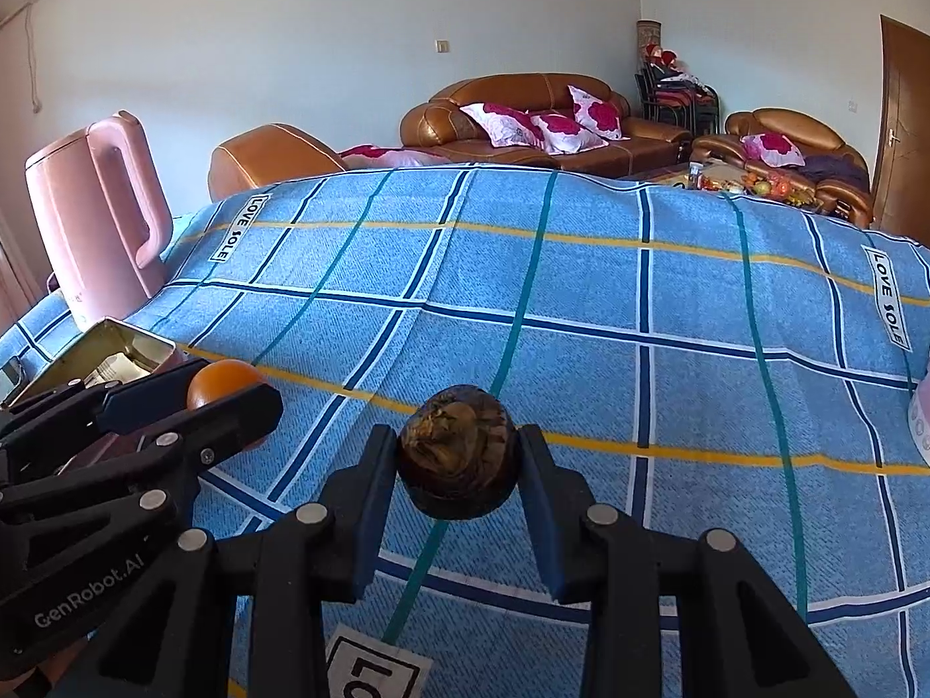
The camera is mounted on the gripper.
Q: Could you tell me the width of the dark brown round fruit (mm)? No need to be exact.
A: Maybe 35 millimeters.
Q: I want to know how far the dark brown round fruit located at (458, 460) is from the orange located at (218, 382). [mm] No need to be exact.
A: Estimated: 92 millimeters.
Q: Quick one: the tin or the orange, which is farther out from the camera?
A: The more distant is the tin.
